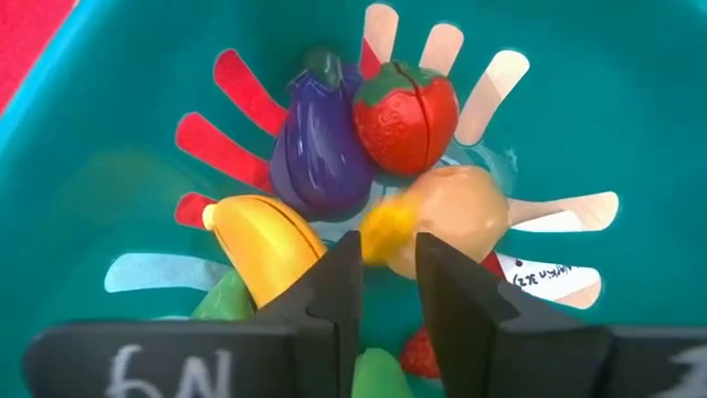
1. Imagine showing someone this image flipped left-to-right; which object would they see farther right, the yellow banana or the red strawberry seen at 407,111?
The yellow banana.
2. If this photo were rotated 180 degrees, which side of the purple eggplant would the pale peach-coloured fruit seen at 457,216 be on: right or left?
Left.
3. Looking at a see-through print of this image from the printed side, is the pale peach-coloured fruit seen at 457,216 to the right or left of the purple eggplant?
Right.
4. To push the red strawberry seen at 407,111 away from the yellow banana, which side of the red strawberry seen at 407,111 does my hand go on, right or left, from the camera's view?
Left.
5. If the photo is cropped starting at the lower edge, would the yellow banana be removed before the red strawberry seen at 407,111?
Yes.
